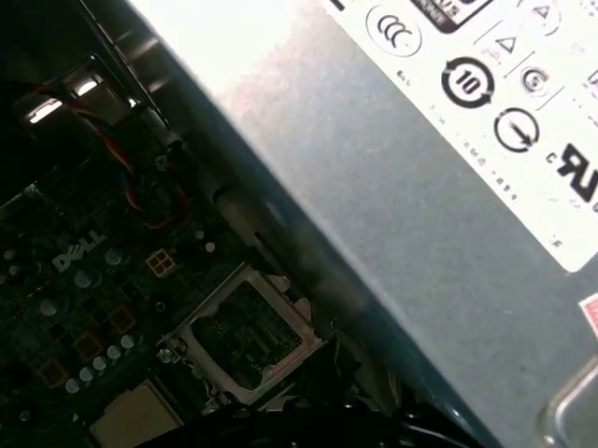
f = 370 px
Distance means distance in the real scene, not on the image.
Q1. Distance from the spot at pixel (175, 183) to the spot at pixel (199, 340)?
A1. 3.0 in

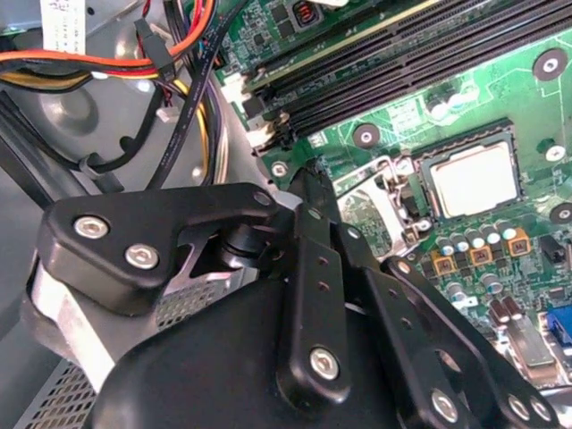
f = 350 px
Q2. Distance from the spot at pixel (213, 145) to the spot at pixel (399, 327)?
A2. 4.4 in

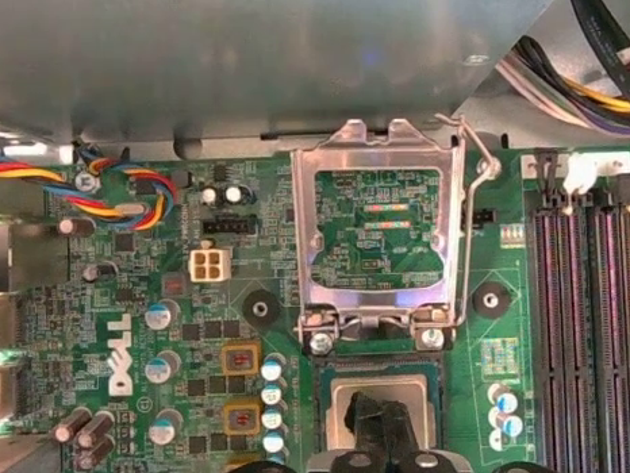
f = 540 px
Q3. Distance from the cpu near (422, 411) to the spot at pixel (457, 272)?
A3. 1.8 in

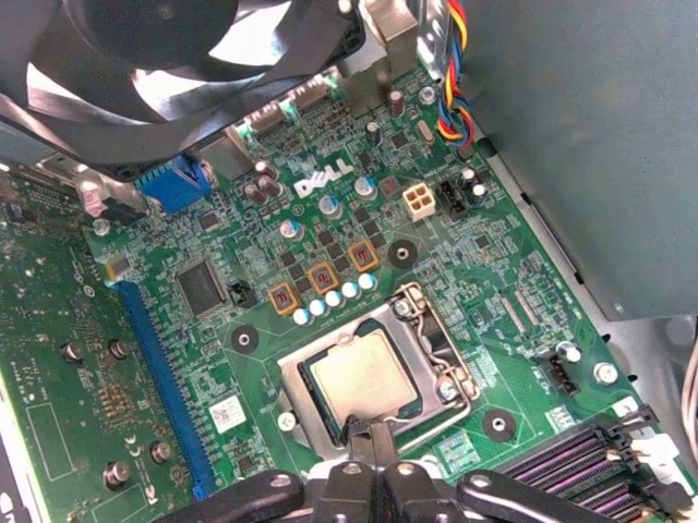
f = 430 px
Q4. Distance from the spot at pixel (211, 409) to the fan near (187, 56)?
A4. 5.3 in

